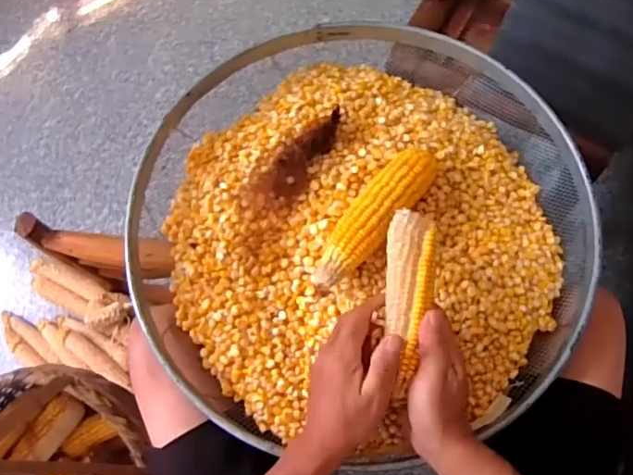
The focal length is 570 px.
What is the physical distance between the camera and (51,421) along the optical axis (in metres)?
0.789

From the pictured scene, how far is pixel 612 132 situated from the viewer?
734 millimetres

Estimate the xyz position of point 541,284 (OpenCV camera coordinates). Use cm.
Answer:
(24.4, 5.3, 58.5)

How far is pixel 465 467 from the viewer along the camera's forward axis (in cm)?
44.5

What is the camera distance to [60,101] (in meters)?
1.261

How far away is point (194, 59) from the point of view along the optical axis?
49.02 inches

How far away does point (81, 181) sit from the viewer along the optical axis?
3.838 feet

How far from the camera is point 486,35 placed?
2.781ft

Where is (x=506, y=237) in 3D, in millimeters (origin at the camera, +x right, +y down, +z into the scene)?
(213, 0, 616)

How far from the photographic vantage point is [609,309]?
580 millimetres

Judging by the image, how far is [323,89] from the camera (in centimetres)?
68.5

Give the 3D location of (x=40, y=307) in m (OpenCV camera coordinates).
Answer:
(-0.561, 0.144, 1.054)
